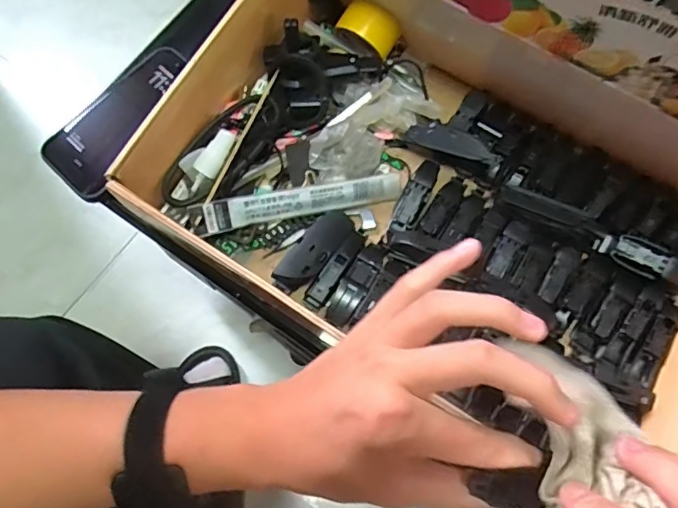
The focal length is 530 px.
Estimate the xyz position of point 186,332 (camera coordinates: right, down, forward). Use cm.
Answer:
(-25.4, 13.1, 87.0)

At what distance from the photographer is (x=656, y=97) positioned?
357 millimetres

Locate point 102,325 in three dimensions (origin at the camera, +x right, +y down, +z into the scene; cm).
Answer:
(-39.7, 12.0, 87.2)

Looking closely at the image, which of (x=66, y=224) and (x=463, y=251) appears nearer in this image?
(x=463, y=251)

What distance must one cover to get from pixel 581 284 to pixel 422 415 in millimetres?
253

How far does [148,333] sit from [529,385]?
2.506 ft

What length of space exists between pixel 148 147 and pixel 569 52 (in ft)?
0.990

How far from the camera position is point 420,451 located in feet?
0.750

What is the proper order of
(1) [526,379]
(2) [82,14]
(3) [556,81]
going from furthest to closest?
(2) [82,14]
(3) [556,81]
(1) [526,379]

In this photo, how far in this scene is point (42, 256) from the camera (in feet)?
2.933

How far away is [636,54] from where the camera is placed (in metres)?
0.338

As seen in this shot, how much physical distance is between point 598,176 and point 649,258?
0.275 ft

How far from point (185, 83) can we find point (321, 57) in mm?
116

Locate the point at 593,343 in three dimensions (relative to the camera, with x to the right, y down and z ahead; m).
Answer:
(0.197, 0.070, 0.420)

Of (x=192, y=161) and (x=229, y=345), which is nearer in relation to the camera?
(x=192, y=161)

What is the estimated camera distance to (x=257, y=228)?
43.5 cm

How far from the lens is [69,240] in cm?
91.4

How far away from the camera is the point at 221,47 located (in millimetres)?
406

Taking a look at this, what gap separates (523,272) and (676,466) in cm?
21.6

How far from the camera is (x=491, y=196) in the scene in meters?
0.459

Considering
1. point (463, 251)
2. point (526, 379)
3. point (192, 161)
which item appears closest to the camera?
point (526, 379)

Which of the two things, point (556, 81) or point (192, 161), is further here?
point (556, 81)

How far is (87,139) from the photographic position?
0.472m
